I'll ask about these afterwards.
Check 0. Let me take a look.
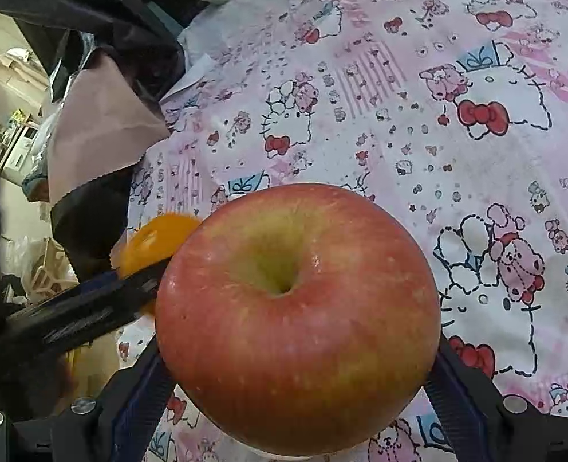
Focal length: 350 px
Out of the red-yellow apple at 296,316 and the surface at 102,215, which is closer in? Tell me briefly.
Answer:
The red-yellow apple at 296,316, I think.
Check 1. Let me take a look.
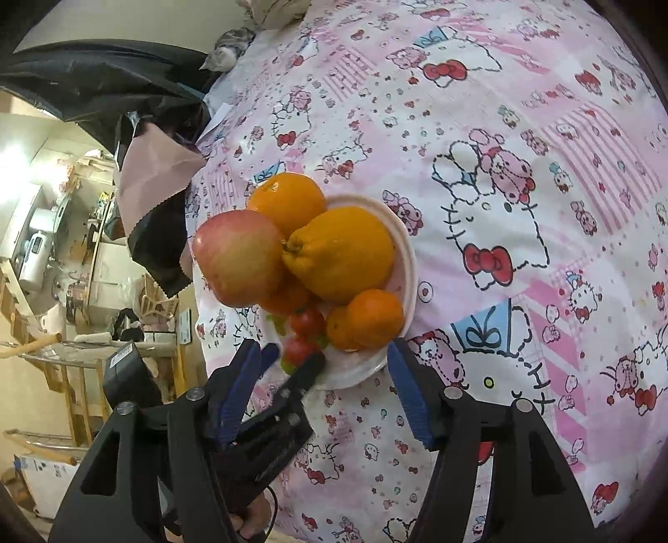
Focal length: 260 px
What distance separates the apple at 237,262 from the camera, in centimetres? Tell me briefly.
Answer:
I'd say 17.4 cm.
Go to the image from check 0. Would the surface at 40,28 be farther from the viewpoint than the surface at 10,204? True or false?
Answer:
False
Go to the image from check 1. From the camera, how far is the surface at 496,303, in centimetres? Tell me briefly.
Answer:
The depth is 16.4 cm.
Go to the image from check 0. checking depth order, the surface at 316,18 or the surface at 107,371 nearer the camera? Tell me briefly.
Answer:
the surface at 316,18
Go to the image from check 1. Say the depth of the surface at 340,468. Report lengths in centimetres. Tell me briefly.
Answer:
That's 21.8 cm.
